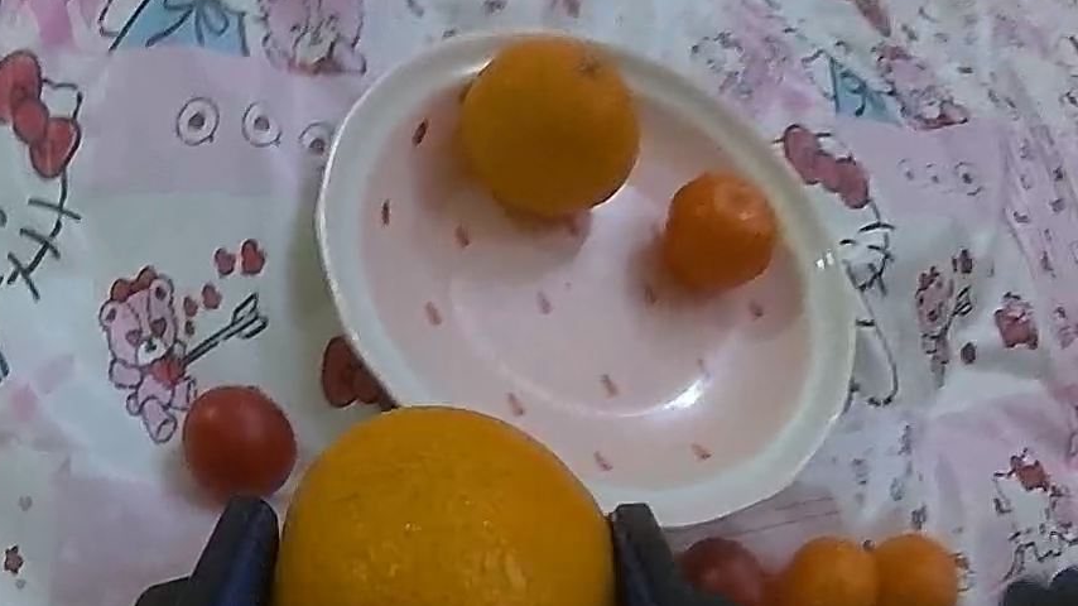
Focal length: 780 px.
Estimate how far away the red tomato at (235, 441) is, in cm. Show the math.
Physical span ≈ 3.1 cm
Edge pixels: (182, 447), (295, 436)
Span in the image = √((295 − 182)² + (447 − 436)²) = 114 px
Depth = focal length × physical span ÷ span in the image = 780 × 3.1 ÷ 114 = 21.2 cm
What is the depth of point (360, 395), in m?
0.234
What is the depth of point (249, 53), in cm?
26.9
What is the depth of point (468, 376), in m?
0.247
